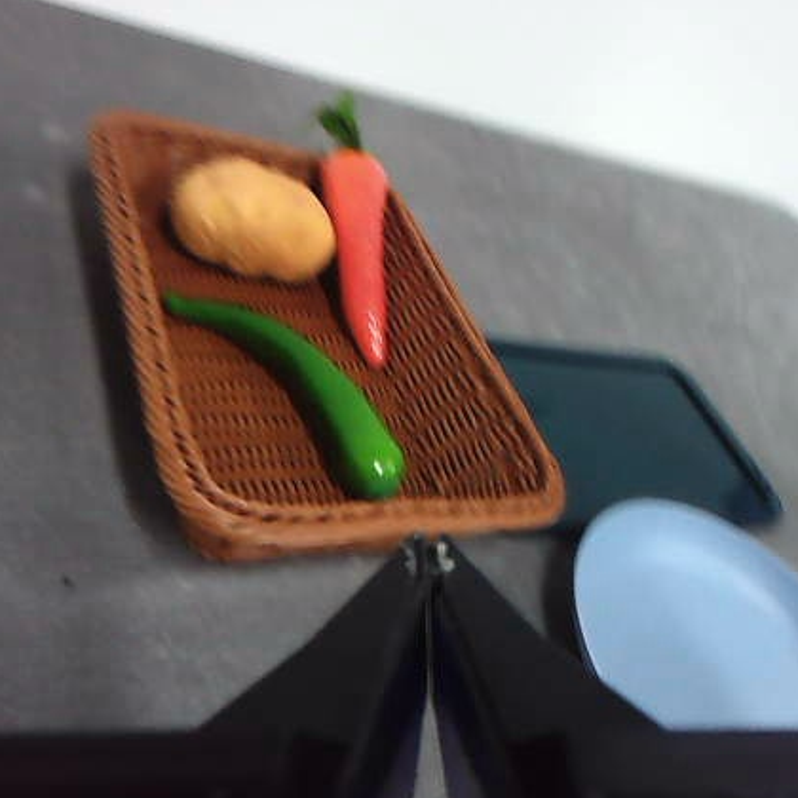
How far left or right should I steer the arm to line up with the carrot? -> 45 mm to the left, roughly.
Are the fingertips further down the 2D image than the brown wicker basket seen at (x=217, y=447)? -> Yes.
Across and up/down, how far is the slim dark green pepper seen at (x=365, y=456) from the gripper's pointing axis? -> Go 29 mm to the left and 95 mm down.
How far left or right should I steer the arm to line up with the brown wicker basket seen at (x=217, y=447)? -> 98 mm to the left, roughly.
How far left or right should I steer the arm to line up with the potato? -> 97 mm to the left, roughly.
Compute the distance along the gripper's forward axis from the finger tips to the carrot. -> 408 mm forward.
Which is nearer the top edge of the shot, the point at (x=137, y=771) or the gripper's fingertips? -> The gripper's fingertips are nearer the top of the shot than the point at (x=137, y=771).
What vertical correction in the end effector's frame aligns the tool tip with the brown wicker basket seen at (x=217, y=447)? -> For the arm to point straight at the brown wicker basket seen at (x=217, y=447), its up/down shift in the tool frame is 93 mm down.
